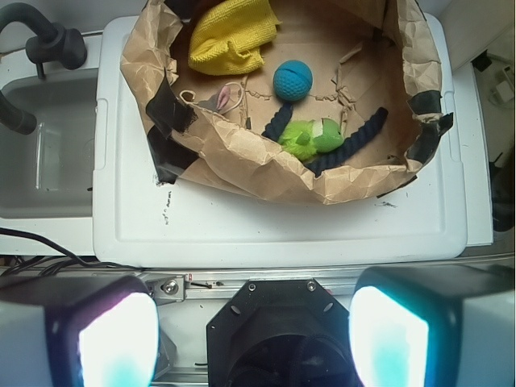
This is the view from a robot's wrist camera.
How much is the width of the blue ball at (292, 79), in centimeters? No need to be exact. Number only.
4
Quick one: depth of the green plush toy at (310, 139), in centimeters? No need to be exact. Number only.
26
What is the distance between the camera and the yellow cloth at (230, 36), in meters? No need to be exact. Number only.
0.28
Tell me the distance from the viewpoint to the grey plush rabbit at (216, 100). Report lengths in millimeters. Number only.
285
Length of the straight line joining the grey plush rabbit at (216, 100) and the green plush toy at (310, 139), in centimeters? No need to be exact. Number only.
11
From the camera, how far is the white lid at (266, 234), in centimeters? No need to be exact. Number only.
28
